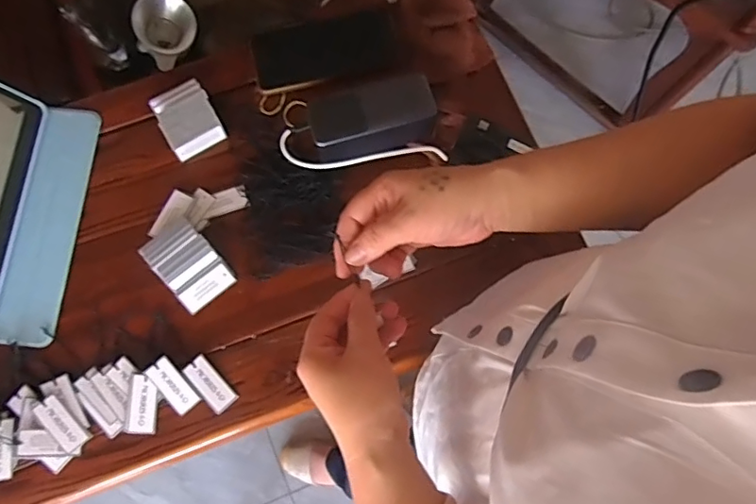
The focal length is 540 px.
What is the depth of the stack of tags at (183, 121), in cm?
60.9
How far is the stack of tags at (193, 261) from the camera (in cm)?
57.4
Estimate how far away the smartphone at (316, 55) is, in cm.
62.6
